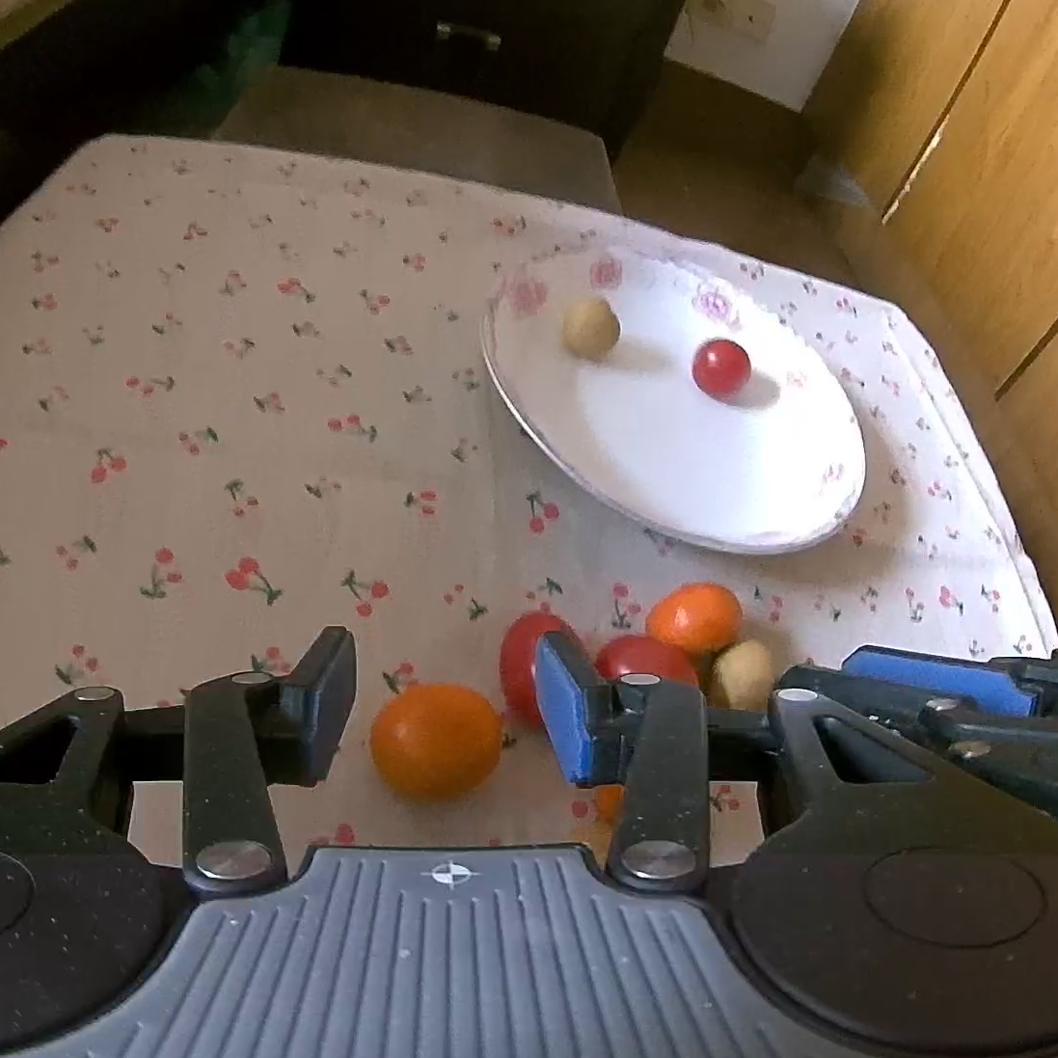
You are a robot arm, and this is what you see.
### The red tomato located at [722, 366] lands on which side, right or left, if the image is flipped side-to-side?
Left.

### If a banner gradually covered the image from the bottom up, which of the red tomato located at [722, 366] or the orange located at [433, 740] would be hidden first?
The orange.

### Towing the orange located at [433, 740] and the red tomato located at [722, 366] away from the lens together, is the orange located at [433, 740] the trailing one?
Yes.

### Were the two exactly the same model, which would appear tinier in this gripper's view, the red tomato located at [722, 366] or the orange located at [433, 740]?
The red tomato.

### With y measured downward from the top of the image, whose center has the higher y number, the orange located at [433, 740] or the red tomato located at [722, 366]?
The orange.

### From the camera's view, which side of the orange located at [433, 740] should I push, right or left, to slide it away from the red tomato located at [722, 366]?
Right.

